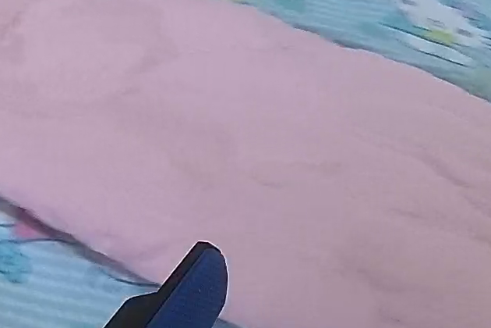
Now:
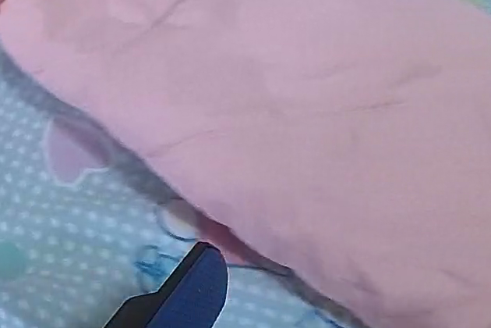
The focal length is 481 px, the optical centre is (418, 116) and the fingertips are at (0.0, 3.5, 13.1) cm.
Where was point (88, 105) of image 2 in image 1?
out of view
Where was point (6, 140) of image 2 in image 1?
out of view
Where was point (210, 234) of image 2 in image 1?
[25, 223]
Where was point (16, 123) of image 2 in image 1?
out of view
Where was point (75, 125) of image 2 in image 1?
out of view
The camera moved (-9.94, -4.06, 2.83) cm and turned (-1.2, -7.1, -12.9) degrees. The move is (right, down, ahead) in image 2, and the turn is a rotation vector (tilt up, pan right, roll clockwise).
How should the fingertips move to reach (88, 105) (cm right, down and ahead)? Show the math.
Match in image 1: out of view, so can't triangulate
Depth by eye ≈ 15.7 cm
Right of the camera ≈ -13.0 cm
Down from the camera ≈ -0.4 cm
Offset = (right, down, depth) - fingertips = (-13.0, -0.4, 15.7) - (0.0, 3.5, 13.1) = (-13.0, -3.9, 2.6) cm
Is that point where the fingertips would close? no
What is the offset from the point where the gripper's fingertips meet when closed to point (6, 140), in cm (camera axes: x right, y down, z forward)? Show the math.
Match in image 1: out of view, so can't triangulate
Depth by eye ≈ 14.7 cm
Right of the camera ≈ -17.4 cm
Down from the camera ≈ 1.0 cm
Offset = (right, down, depth) - fingertips = (-17.4, 1.0, 14.7) - (0.0, 3.5, 13.1) = (-17.4, -2.5, 1.6) cm
Is that point where the fingertips would close? no
